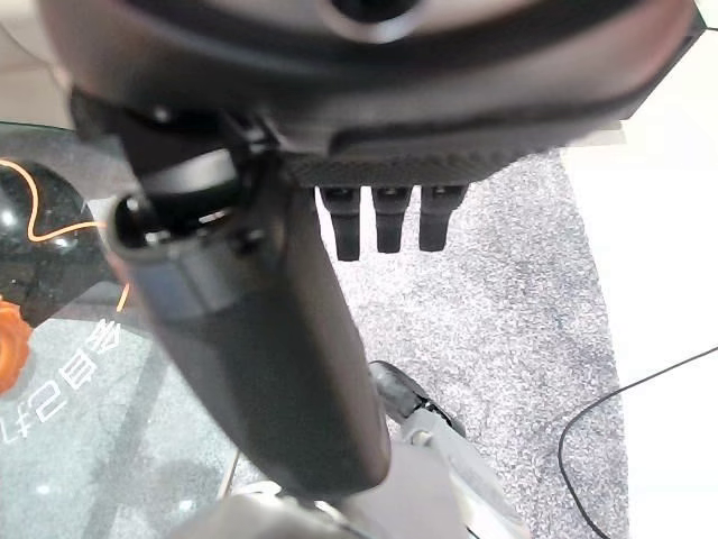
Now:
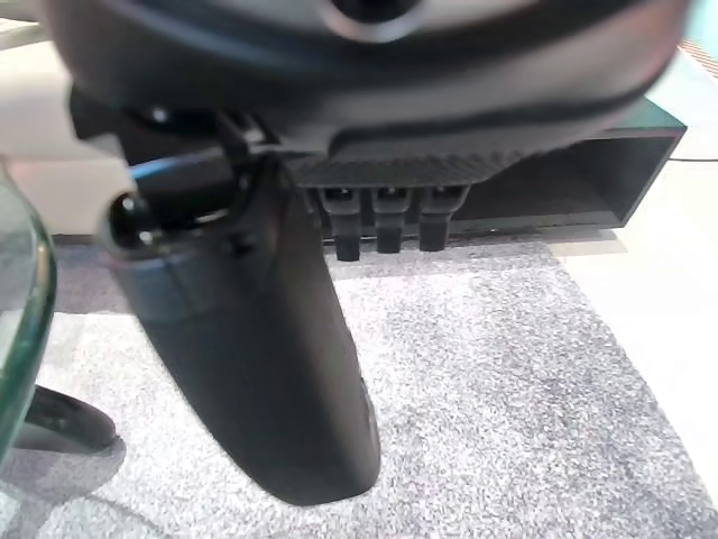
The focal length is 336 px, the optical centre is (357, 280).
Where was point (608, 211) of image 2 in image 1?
hidden
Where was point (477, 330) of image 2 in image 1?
[473, 221]
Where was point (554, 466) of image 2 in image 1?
[509, 320]
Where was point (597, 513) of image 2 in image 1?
[530, 348]
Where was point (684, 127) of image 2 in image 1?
[703, 26]
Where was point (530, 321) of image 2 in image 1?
[518, 213]
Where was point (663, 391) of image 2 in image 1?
[607, 271]
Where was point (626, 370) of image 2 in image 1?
[583, 255]
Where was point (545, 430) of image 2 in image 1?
[509, 297]
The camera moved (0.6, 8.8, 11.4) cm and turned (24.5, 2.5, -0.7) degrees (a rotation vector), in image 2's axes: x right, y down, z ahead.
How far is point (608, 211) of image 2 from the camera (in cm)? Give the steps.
In image 1: hidden, so can't triangulate
Depth ≈ 59.8 cm
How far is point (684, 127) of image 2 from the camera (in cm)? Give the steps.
In image 1: (703, 26)
Lens distortion: too large to triangulate
Depth ≈ 47.3 cm
